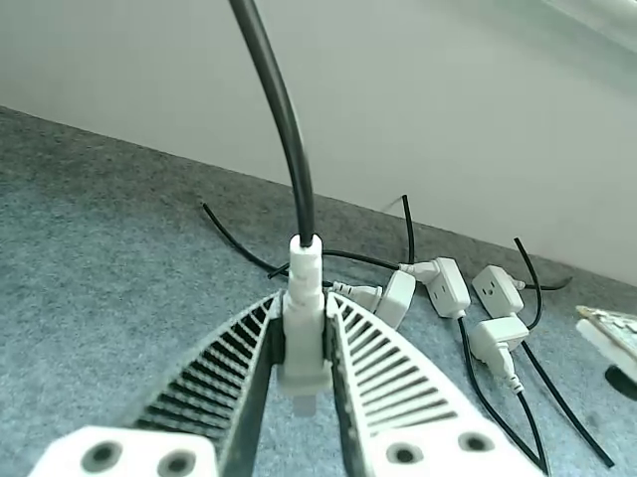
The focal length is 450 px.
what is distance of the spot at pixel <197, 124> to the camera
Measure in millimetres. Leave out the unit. 405
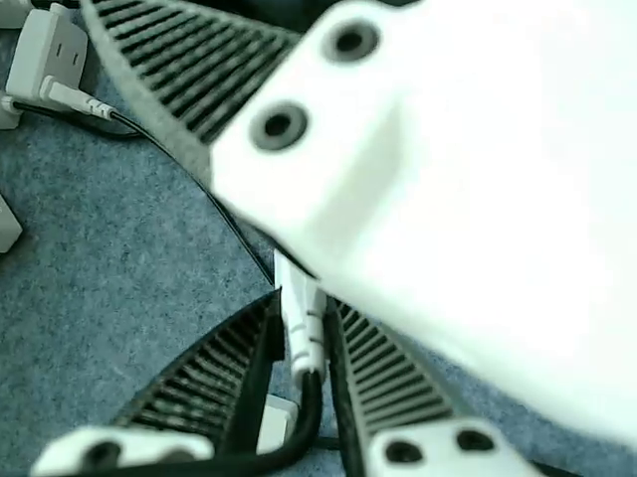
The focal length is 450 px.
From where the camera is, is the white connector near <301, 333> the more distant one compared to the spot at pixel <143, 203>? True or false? False.
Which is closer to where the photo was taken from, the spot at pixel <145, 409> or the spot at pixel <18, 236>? spot at pixel <145, 409>
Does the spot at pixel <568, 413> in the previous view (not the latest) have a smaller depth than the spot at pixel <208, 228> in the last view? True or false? False.
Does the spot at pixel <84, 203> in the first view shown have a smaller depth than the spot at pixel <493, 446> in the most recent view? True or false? False.
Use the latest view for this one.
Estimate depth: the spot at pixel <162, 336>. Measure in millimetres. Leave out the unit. 236
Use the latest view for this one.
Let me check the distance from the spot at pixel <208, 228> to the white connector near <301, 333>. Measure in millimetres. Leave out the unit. 132
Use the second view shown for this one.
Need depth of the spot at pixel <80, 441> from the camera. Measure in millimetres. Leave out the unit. 73
